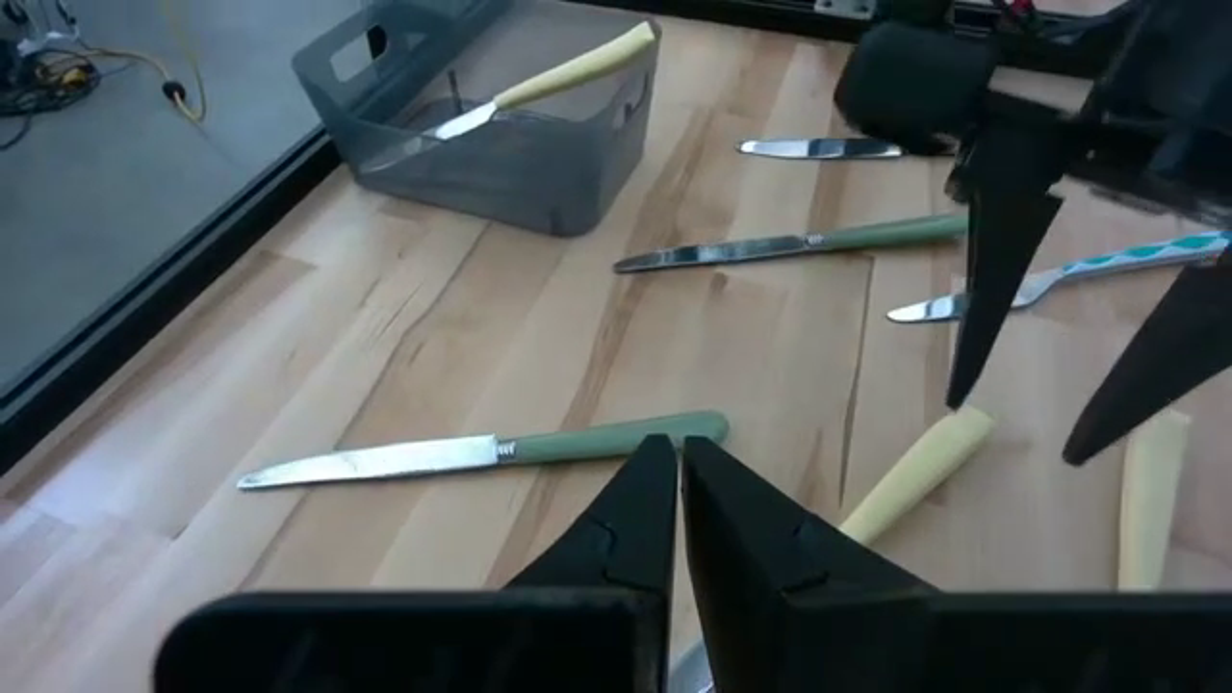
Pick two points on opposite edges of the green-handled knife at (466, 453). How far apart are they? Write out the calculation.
True size ≈ 22.1 cm
Edge pixels: (240, 478), (726, 426)
Size in pixels = √((726 - 240)² + (478 - 426)²) = 489 px
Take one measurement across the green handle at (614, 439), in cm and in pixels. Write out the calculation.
True size ≈ 9.8 cm
Edge pixels: (514, 454), (727, 424)
Size in pixels = √((727 - 514)² + (454 - 424)²) = 215 px
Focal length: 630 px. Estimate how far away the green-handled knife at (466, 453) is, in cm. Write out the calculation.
Depth = focal length · true size / size in pixels = 630 · 22.1 / 489 = 28.5 cm
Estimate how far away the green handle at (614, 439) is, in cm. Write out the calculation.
Depth = focal length · true size / size in pixels = 630 · 9.8 / 215 = 28.7 cm
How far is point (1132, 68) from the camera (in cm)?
16.6
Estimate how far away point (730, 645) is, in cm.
7.6
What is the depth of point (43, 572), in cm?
25.1
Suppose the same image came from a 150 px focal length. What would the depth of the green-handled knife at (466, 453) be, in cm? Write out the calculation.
Depth = focal length · true size / size in pixels = 150 · 22.1 / 489 = 6.8 cm
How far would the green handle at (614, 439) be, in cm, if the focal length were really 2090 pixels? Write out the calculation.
Depth = focal length · true size / size in pixels = 2090 · 9.8 / 215 = 95.3 cm
